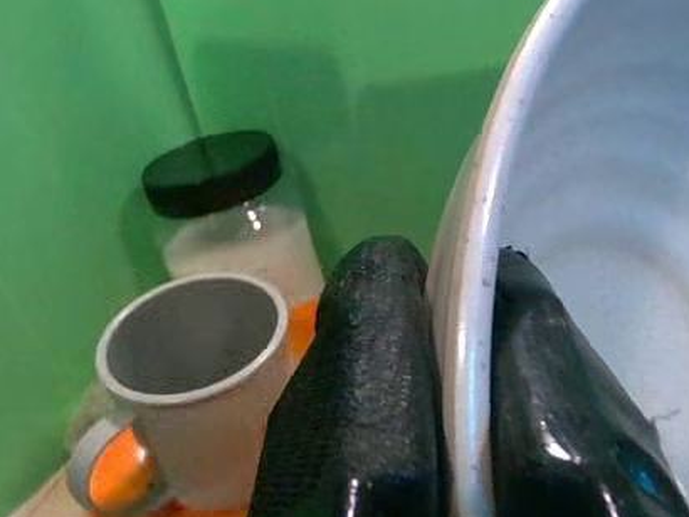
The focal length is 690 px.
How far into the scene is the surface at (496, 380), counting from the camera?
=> 0.066 meters
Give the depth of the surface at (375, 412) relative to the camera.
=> 0.061 meters
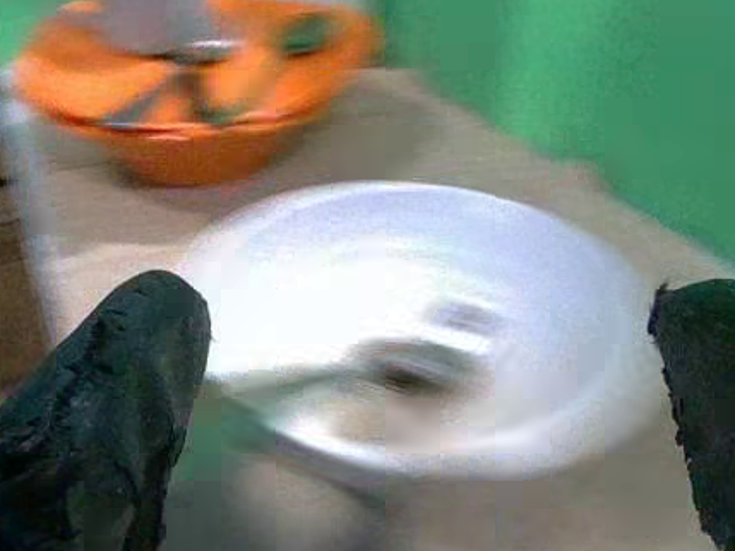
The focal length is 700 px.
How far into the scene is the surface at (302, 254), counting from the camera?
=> 0.271 meters
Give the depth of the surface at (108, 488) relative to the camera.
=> 0.069 meters
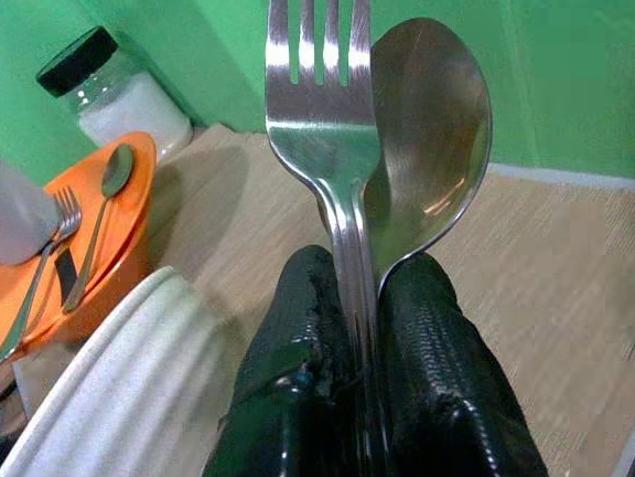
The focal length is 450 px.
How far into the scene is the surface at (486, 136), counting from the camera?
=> 0.109 meters
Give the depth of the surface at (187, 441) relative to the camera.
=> 0.213 meters
